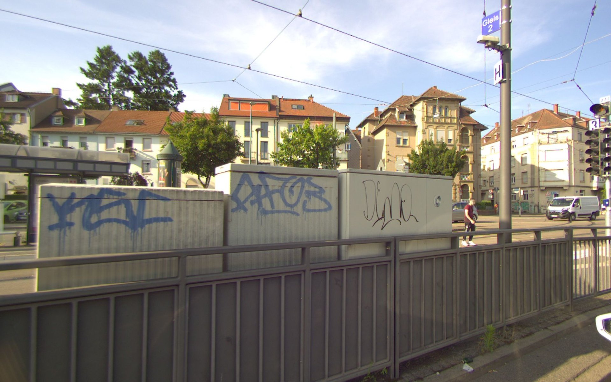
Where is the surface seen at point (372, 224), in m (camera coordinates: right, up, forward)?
(0.45, -0.21, 2.20)

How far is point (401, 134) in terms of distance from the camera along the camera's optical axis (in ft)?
151

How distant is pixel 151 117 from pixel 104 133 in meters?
6.20

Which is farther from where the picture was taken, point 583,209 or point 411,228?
point 583,209

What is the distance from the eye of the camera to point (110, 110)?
4461 centimetres

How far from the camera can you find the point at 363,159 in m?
51.7

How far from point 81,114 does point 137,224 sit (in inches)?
1572

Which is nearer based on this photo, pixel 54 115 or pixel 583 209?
pixel 583 209

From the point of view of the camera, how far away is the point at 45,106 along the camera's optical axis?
4269cm

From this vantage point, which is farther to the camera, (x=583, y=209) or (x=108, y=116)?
(x=108, y=116)

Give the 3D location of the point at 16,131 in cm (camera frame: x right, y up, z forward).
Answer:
(-3249, 663, 3488)

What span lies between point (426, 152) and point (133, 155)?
37327 mm

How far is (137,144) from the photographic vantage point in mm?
41721

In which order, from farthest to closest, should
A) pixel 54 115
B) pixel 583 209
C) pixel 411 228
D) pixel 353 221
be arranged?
1. pixel 54 115
2. pixel 583 209
3. pixel 411 228
4. pixel 353 221

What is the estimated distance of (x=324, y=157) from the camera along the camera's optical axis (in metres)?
34.0

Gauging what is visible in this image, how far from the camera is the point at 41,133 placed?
133ft

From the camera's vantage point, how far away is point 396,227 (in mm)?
2343

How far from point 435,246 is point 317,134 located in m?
22.0

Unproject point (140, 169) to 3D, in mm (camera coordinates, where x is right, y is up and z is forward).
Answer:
(-22291, 3062, 41663)

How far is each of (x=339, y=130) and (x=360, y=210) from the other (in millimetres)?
35323

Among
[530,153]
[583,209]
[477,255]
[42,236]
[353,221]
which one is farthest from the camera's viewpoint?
[530,153]

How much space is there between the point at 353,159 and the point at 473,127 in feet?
91.3

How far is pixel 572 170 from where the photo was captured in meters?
54.1
